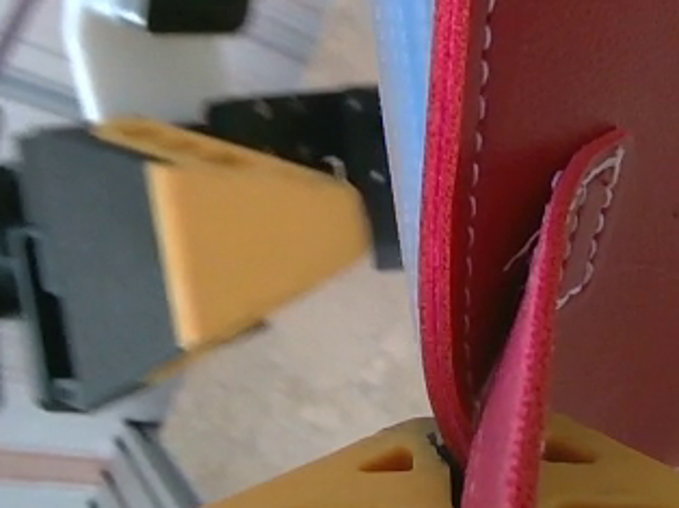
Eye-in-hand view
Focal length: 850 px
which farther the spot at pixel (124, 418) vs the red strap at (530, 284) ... spot at pixel (124, 418)
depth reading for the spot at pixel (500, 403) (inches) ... 3
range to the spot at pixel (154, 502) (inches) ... 29
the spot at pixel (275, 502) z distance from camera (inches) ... 3
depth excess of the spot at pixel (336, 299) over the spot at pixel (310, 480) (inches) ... 20
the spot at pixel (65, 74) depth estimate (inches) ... 27
